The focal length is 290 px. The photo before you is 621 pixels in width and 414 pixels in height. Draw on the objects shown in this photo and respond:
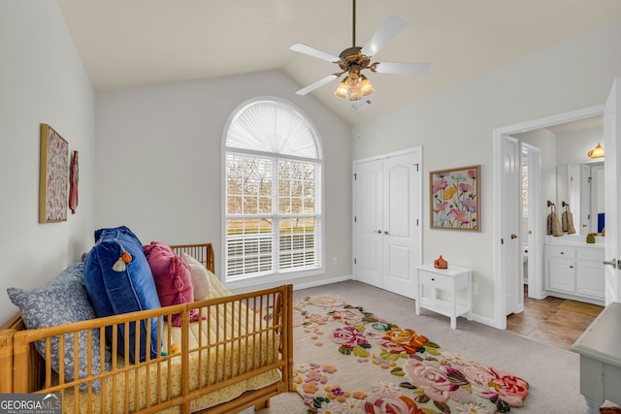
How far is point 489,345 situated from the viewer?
2.57 meters

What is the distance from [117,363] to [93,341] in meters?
0.19

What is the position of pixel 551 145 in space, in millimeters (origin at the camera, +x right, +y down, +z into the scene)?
(3393, -860, 4039)

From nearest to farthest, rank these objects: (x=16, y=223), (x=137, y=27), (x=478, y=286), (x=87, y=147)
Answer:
(x=16, y=223) → (x=137, y=27) → (x=87, y=147) → (x=478, y=286)

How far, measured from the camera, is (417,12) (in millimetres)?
2604

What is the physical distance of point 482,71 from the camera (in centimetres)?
304

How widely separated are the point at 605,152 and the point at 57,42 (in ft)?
12.1

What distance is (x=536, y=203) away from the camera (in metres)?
3.74

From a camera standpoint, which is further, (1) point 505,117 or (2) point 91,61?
(1) point 505,117

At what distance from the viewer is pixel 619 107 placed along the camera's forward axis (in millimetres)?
1719

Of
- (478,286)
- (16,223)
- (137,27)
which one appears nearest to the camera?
(16,223)

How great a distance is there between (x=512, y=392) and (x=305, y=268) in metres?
2.95

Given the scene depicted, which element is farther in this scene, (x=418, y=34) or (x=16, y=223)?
(x=418, y=34)

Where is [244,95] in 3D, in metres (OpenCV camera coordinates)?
(-0.89, -1.50, 3.86)

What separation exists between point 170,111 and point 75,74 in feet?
4.08

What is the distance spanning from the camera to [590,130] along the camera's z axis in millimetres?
3803

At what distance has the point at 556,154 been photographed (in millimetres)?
4082

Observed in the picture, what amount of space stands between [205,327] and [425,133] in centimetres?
333

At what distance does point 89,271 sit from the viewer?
1225 mm

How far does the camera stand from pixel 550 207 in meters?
3.98

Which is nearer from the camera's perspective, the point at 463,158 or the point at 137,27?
the point at 137,27

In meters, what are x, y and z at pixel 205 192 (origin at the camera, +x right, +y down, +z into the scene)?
(-1.31, -0.18, 3.58)

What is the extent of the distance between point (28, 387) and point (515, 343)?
332 centimetres
